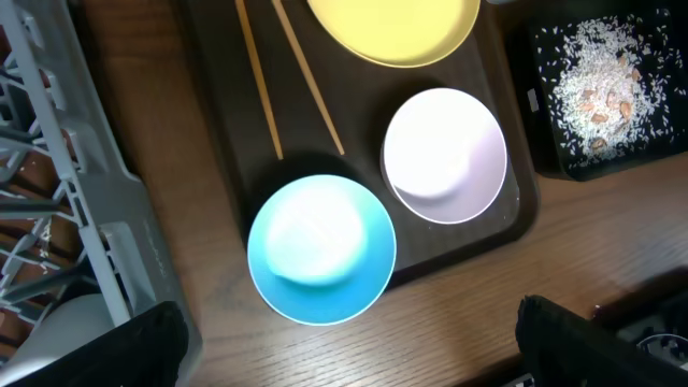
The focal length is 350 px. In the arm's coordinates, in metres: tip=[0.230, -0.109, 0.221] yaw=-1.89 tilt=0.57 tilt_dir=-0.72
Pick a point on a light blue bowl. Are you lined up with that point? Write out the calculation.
Light blue bowl: at (320, 237)
Spot straight below the gripper: (283, 247)
Gap right in the picture ≈ 0.034 m
Gap up in the picture ≈ 0.010 m
Picture right, in the arm's axes = (cos(yaw), sin(yaw)) = (cos(-1.89), sin(-1.89)) = (-0.314, -0.949)
Picture up, in the arm's axes = (-sin(yaw), cos(yaw)) = (0.949, -0.314)
Move = gap right × picture right + gap up × picture up = 0.034 × (-0.314, -0.949) + 0.010 × (0.949, -0.314) = (-0.001, -0.035) m
New position = tip + move = (0.230, -0.109) + (-0.001, -0.035) = (0.229, -0.144) m
Length of the move = √((-0.001)² + (-0.035)²) = 0.035 m
Lined up (within 0.02 m)? 0.035 ≥ 0.02, so no
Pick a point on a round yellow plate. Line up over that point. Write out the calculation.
Round yellow plate: at (400, 32)
Spot straight below the gripper: (283, 247)
Gap right in the picture ≈ 0.110 m
Gap up in the picture ≈ 0.213 m
Picture right, in the arm's axes = (cos(yaw), sin(yaw)) = (cos(-1.89), sin(-1.89)) = (-0.314, -0.949)
Picture up, in the arm's axes = (-sin(yaw), cos(yaw)) = (0.949, -0.314)
Move = gap right × picture right + gap up × picture up = 0.110 × (-0.314, -0.949) + 0.213 × (0.949, -0.314) = (0.168, -0.171) m
New position = tip + move = (0.230, -0.109) + (0.168, -0.171) = (0.398, -0.280) m
Length of the move = √(0.168² + (-0.171)²) = 0.240 m
Lined up already (within 0.02 m)? 0.240 ≥ 0.02, so no
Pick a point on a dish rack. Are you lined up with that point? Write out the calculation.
Dish rack: at (99, 198)
Spot straight below the gripper: (283, 247)
Gap right in the picture ≈ -0.117 m
Gap up in the picture ≈ 0.037 m
Picture right, in the arm's axes = (cos(yaw), sin(yaw)) = (cos(-1.89), sin(-1.89)) = (-0.314, -0.949)
Picture up, in the arm's axes = (-sin(yaw), cos(yaw)) = (0.949, -0.314)
Move = gap right × picture right + gap up × picture up = -0.117 × (-0.314, -0.949) + 0.037 × (0.949, -0.314) = (0.072, 0.099) m
New position = tip + move = (0.230, -0.109) + (0.072, 0.099) = (0.302, -0.010) m
Length of the move = √(0.072² + 0.099²) = 0.122 m
Lined up (within 0.02 m)? 0.122 ≥ 0.02, so no
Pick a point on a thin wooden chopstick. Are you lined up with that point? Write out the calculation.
Thin wooden chopstick: at (304, 66)
Spot straight below the gripper: (283, 247)
Gap right in the picture ≈ 0.016 m
Gap up in the picture ≈ 0.169 m
Picture right, in the arm's axes = (cos(yaw), sin(yaw)) = (cos(-1.89), sin(-1.89)) = (-0.314, -0.949)
Picture up, in the arm's axes = (-sin(yaw), cos(yaw)) = (0.949, -0.314)
Move = gap right × picture right + gap up × picture up = 0.016 × (-0.314, -0.949) + 0.169 × (0.949, -0.314) = (0.155, -0.068) m
New position = tip + move = (0.230, -0.109) + (0.155, -0.068) = (0.385, -0.177) m
Length of the move = √(0.155² + (-0.068)²) = 0.169 m
Lined up (within 0.02 m)? 0.169 ≥ 0.02, so no
